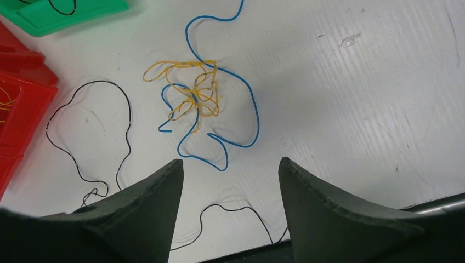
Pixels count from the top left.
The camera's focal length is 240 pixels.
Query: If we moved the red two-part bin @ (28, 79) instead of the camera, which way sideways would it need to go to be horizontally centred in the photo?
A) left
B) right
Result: B
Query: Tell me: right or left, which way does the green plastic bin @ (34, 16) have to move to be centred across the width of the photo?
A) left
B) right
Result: B
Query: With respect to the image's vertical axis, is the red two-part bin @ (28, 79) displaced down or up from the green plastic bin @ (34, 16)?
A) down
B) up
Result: A
